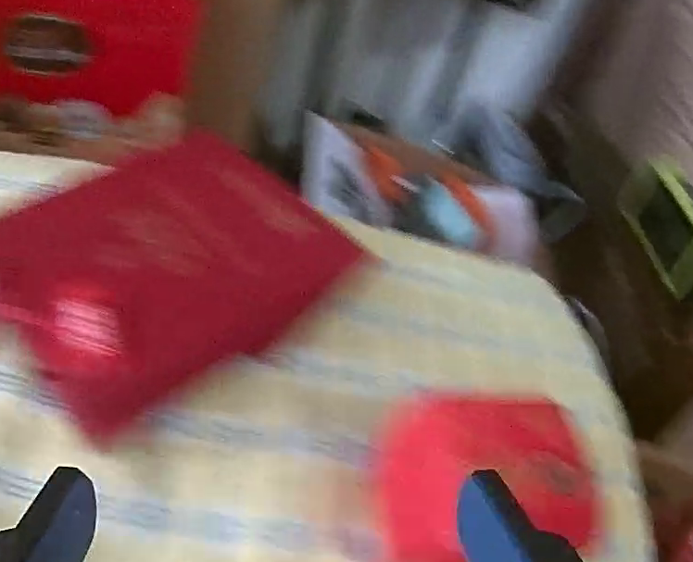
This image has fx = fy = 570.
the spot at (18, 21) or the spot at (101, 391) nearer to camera the spot at (101, 391)
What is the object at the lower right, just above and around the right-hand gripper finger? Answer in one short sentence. It is a blurry, bright red object with a rounded outline.
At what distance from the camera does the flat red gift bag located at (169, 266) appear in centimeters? about 25 centimetres
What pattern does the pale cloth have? Bluish-grey stripes on cream
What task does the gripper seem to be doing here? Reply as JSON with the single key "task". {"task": "handling or moving items on a cloth-covered surface"}
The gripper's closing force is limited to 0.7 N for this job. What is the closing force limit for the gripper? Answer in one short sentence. The closing force limit is 0.7 N.
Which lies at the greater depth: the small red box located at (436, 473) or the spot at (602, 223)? the spot at (602, 223)
